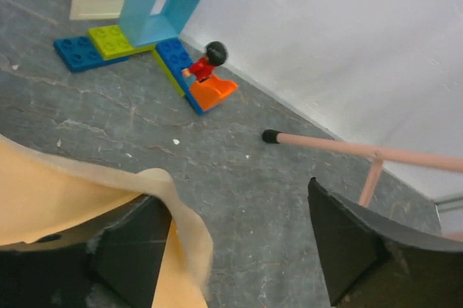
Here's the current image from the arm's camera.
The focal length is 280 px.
Q1. What direction, left or right, puts the gripper in line with the napkin at <37, 200>?
A1. left

Q2. What's the forward offset of the napkin at <37, 200> from the fingertips along the tool axis? Measure in inches.
A2. 1.1 inches

